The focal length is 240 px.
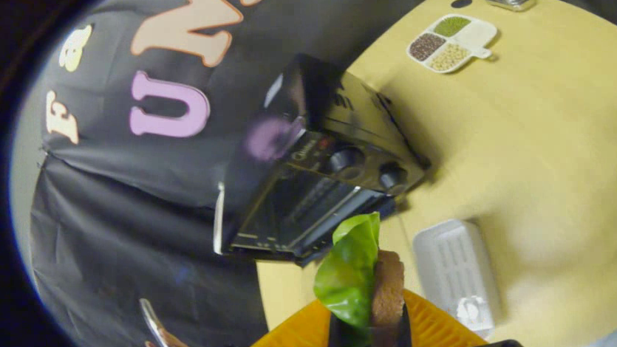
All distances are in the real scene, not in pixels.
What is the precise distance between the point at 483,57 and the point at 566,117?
0.174 metres

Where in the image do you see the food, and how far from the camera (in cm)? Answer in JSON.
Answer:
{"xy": [365, 283], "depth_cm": 9.6}

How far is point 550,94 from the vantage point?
6.63 inches

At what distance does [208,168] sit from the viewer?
940 mm

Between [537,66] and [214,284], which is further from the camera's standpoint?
[214,284]

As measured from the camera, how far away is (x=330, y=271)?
0.343 feet

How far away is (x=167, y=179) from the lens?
3.110 ft

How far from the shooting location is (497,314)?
0.148 meters

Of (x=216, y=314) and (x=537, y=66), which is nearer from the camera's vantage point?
(x=537, y=66)

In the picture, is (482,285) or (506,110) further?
(506,110)

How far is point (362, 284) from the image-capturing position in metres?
0.095

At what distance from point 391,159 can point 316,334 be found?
216mm

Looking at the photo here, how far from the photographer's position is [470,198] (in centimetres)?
24.2

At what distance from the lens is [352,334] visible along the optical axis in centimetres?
8.5

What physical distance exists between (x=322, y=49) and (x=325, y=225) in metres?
0.523

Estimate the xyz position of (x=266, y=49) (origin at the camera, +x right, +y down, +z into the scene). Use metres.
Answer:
(-0.136, -0.381, 0.567)

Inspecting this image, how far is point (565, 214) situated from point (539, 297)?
10.4 centimetres

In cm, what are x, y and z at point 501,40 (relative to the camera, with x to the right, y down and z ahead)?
(28.5, -27.2, 24.2)
